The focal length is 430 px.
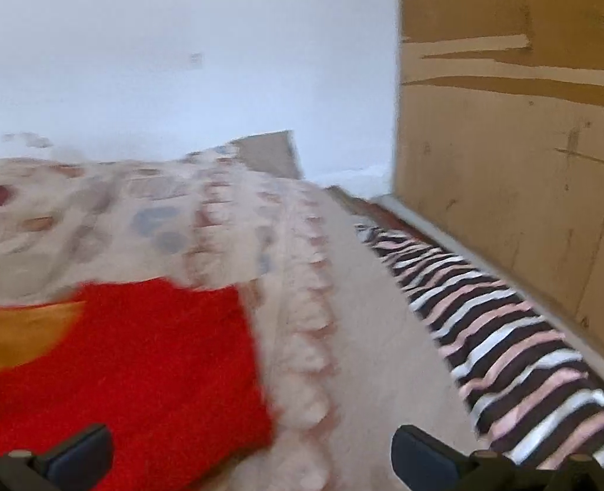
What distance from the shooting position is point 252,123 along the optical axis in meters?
1.261

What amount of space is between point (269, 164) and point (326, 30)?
51.9cm

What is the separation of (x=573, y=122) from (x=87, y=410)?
0.742 m

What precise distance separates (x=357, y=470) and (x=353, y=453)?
13 mm

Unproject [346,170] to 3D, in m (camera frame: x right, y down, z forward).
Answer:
(0.141, -0.236, 1.354)

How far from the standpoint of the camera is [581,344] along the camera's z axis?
51.4 centimetres

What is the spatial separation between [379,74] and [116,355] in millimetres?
1226

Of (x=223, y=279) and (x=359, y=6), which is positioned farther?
(x=359, y=6)

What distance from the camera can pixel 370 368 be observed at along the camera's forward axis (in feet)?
1.021

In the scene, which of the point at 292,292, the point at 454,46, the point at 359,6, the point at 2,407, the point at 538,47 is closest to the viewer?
the point at 2,407

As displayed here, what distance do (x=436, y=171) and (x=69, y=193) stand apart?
872 millimetres

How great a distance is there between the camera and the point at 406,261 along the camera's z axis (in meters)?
0.609

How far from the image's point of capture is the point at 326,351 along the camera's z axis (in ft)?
1.041

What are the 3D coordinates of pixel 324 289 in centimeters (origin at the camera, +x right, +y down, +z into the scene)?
(2.1, 4.0, 39.1)

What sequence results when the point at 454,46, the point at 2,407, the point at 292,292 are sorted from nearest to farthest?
the point at 2,407 < the point at 292,292 < the point at 454,46

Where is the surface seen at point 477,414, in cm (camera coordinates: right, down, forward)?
(15.4, 13.7, 33.2)

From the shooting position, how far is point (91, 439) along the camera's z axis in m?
0.097

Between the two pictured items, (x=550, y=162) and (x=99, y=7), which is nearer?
(x=550, y=162)

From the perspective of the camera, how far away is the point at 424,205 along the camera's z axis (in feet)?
3.788

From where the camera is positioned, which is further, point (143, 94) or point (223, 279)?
point (143, 94)

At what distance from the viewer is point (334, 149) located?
1.327 meters

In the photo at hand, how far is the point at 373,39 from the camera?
1.235 meters

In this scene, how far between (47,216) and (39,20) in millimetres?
1015
